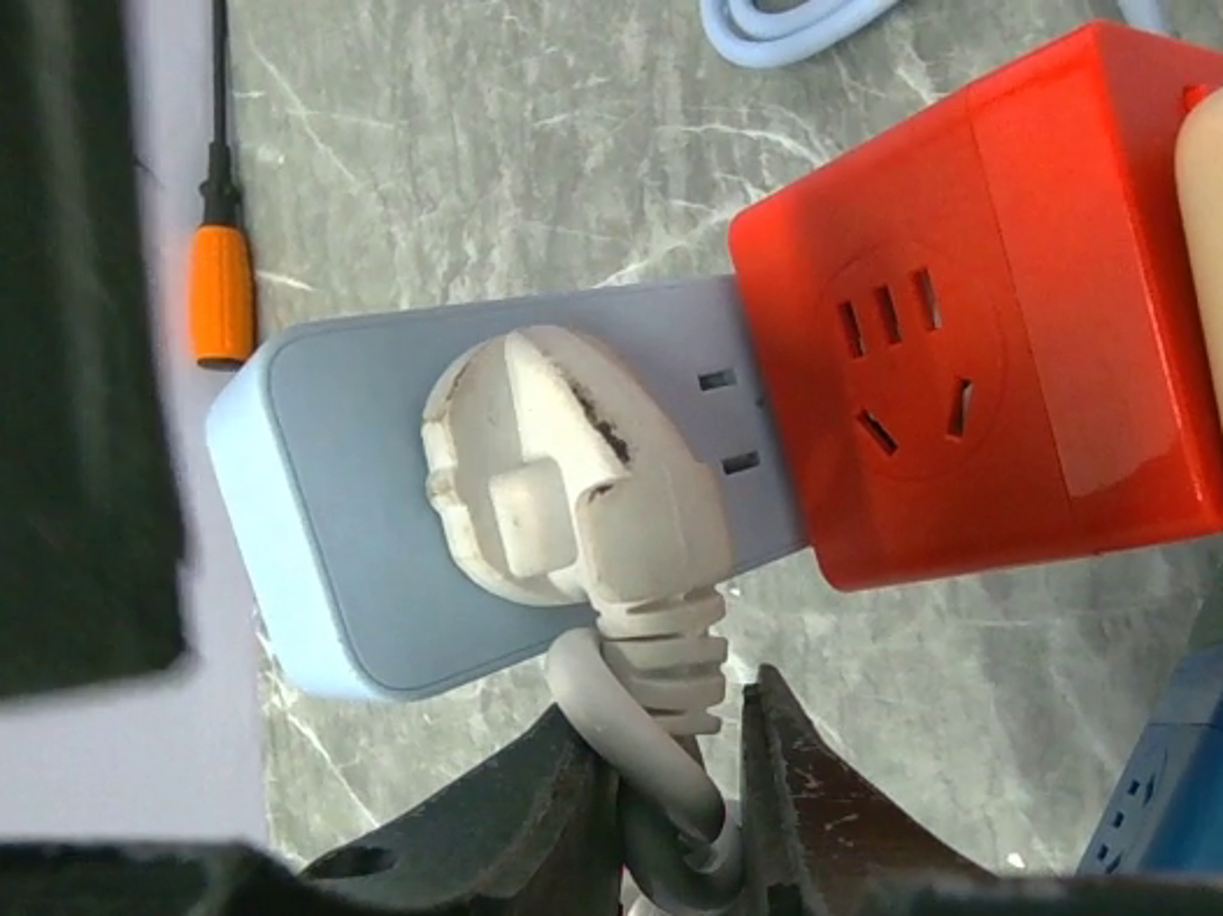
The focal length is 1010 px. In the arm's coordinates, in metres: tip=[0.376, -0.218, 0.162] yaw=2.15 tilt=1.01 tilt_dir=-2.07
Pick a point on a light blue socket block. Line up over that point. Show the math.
Light blue socket block: at (384, 626)
Going straight down, the gripper lands at: (1047, 612)
Error right in the image: about -0.004 m
Error up in the image: about 0.012 m
Image right, in the arm's axes = (cos(yaw), sin(yaw)) = (cos(2.15), sin(2.15)) = (-0.547, 0.837)
Image up, in the arm's axes = (-sin(yaw), cos(yaw)) = (-0.837, -0.547)
Move = error right * image right + error up * image up = -0.004 * (-0.547, 0.837) + 0.012 * (-0.837, -0.547) = (-0.008, -0.010) m
Target = tip + move = (0.376, -0.218) + (-0.008, -0.010) = (0.368, -0.228) m
Distance to move = sqrt((-0.008)^2 + (-0.010)^2) = 0.013 m
Lined up before moving (within 0.02 m)? 0.013 < 0.02, so yes
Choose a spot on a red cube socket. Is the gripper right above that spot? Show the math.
Red cube socket: at (966, 289)
Going straight down, the gripper lands at: (1047, 612)
Error right in the image: about 0.043 m, after correcting for the viewing angle (in raw pixels, the point is left of the landing spot)
Error up in the image: about 0.052 m
Image right, in the arm's axes = (cos(yaw), sin(yaw)) = (cos(2.15), sin(2.15)) = (-0.547, 0.837)
Image up, in the arm's axes = (-sin(yaw), cos(yaw)) = (-0.837, -0.547)
Move = error right * image right + error up * image up = 0.043 * (-0.547, 0.837) + 0.052 * (-0.837, -0.547) = (-0.067, 0.008) m
Target = tip + move = (0.376, -0.218) + (-0.067, 0.008) = (0.309, -0.210) m
Distance to move = sqrt((-0.067)^2 + 0.008^2) = 0.067 m
Lined up (within 0.02 m)? 0.067 >= 0.02, so no
